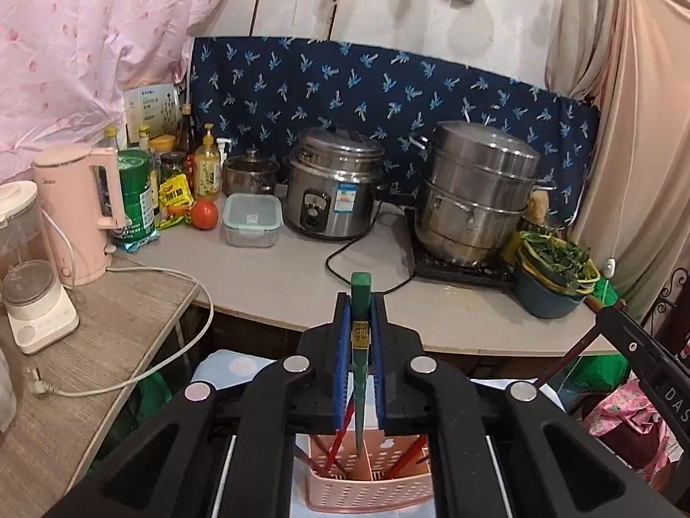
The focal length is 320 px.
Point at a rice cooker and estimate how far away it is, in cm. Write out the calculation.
Position in the image: (333, 192)
Opposite edges: (288, 181), (376, 188)
Span in pixels = √((376 - 288)² + (188 - 181)²) = 88 px
True span ≈ 22.7 cm
Depth = focal length × true span / span in pixels = 320 × 22.7 / 88 = 82.5 cm
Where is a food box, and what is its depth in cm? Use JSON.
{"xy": [251, 220], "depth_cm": 73.5}
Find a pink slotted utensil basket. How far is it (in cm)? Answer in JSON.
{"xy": [368, 491], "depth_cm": 24.6}
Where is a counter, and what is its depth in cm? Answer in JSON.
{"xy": [276, 276], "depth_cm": 67.7}
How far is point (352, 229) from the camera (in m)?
0.855
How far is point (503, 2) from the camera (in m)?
0.895
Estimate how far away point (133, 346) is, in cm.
37.6
